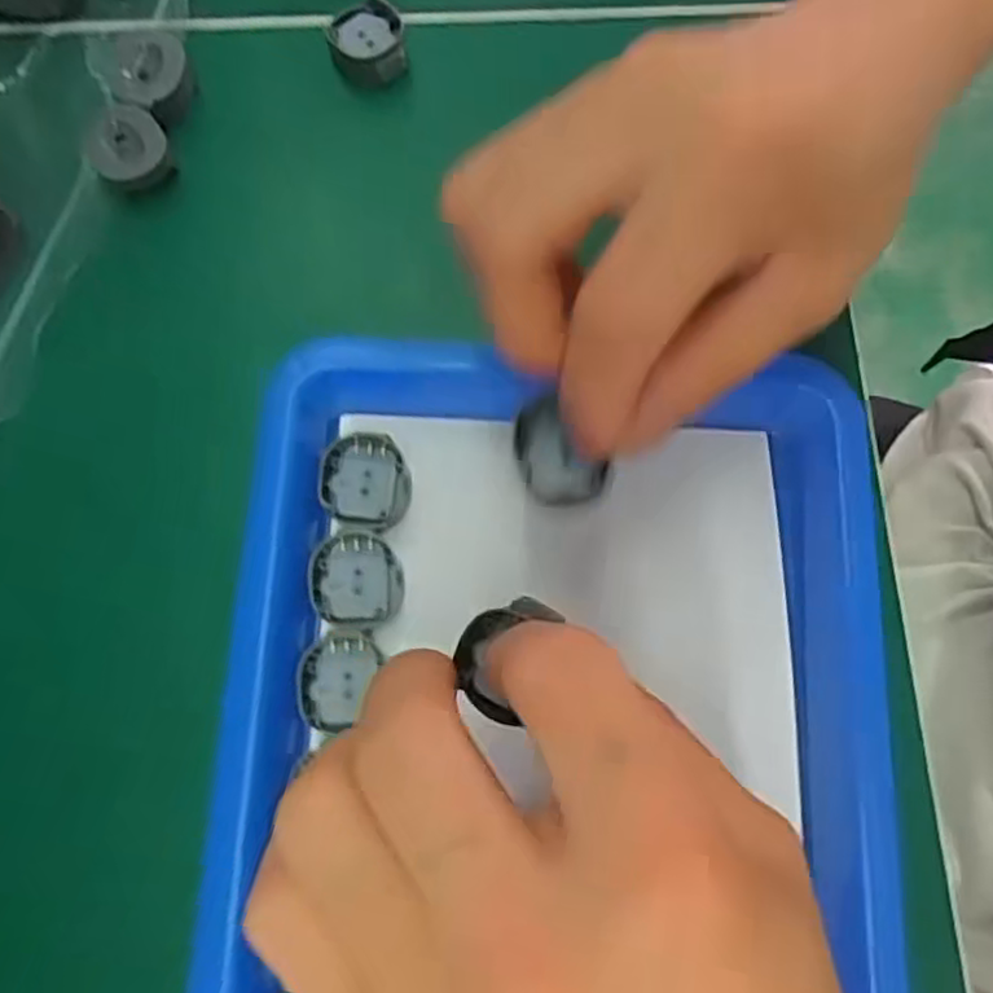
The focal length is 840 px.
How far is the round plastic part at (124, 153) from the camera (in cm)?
27.5
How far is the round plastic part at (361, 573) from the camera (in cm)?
24.5
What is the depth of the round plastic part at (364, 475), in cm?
25.3
